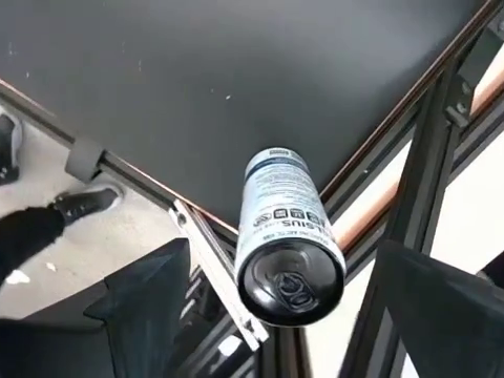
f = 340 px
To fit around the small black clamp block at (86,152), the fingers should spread 2.8cm.
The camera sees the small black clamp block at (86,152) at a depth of 30.9cm.
